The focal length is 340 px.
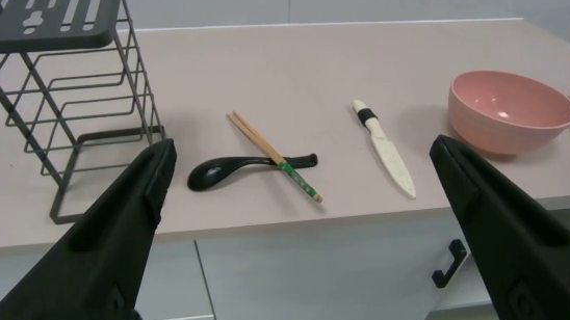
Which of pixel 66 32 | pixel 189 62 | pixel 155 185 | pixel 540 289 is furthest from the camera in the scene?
pixel 189 62

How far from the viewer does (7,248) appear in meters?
0.355

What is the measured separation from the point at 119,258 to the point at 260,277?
408mm

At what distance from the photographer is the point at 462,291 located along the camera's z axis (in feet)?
2.265

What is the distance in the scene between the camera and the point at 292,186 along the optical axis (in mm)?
415

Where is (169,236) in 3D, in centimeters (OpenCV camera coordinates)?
(-12.6, 8.3, 36.4)

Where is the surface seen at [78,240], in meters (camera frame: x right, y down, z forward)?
(-0.050, 0.020, 0.081)

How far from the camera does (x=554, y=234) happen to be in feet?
0.264

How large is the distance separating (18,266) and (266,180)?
1.009ft

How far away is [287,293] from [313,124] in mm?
260

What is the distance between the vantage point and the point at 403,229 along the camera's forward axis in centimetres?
42.7

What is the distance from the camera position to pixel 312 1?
80.1cm

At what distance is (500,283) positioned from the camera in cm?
8.9

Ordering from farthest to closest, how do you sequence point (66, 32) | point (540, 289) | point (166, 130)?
point (166, 130) > point (66, 32) > point (540, 289)

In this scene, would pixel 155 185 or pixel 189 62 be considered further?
pixel 189 62

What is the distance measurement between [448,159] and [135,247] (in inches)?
4.01

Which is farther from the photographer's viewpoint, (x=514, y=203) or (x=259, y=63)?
(x=259, y=63)

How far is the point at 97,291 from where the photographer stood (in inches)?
2.80

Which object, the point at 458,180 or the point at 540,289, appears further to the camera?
the point at 458,180

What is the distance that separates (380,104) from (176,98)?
0.340 meters

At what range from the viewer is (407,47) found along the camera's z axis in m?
0.747

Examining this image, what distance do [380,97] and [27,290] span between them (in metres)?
0.573

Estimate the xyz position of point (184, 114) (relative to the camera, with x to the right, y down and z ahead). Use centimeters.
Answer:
(-15.8, -7.1, 53.0)
